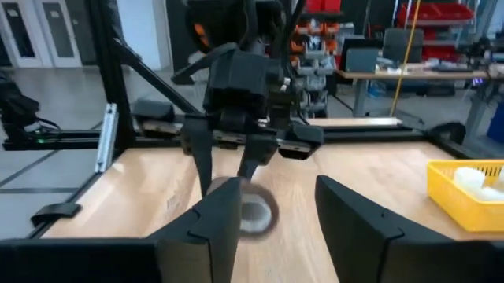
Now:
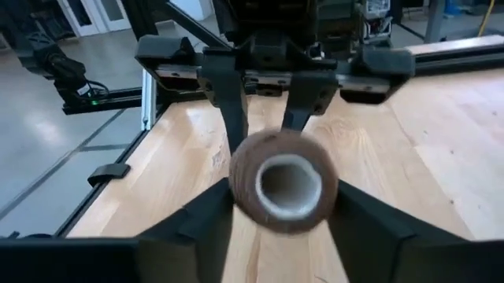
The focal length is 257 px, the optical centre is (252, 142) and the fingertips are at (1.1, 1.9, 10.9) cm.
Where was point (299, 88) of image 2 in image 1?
[252, 146]
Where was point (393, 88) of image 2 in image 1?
[312, 149]
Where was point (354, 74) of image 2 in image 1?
[288, 139]
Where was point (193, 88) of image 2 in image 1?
[168, 139]
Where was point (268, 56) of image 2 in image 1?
[232, 123]
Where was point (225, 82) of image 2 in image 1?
[200, 138]
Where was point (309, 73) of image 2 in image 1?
[259, 136]
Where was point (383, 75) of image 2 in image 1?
[305, 141]
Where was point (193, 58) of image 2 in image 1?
[173, 118]
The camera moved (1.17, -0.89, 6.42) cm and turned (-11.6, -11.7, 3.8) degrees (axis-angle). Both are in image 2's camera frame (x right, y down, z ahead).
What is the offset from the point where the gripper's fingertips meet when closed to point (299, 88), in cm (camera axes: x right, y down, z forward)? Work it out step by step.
In image 1: (252, 146)
Lens distortion: small
Corrected for the turn = (252, 146) rotated by (11.6, 11.7, -3.8) degrees = (304, 91)
Shift in x = 304 − 299 = 5 px, too small to triangulate
Estimated depth ≈ 16.8 cm
Right of the camera = (x − centre x) × depth ÷ focal length = (299 − 252) × 16.8 ÷ 257 = 3.1 cm
Down from the camera = (y − centre y) × depth ÷ focal length = (88 − 142) × 16.8 ÷ 257 = -3.5 cm
Offset = (right, down, depth) − fingertips = (3.1, -3.5, 16.8) − (1.1, 1.9, 10.9) = (2.0, -5.4, 5.9) cm
Would the fingertips close on that exact spot? no
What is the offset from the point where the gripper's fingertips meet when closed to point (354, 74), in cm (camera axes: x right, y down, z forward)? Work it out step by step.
In image 1: (288, 139)
Lens distortion: small, but the shift is too small to rely on once the turn is undone
Estimated depth ≈ 17.2 cm
Right of the camera = (x − centre x) × depth ÷ focal length = (354 − 252) × 17.2 ÷ 257 = 6.8 cm
Down from the camera = (y − centre y) × depth ÷ focal length = (74 − 142) × 17.2 ÷ 257 = -4.6 cm
Offset = (right, down, depth) − fingertips = (6.8, -4.6, 17.2) − (1.1, 1.9, 10.9) = (5.7, -6.5, 6.3) cm
Would the fingertips close on that exact spot? no
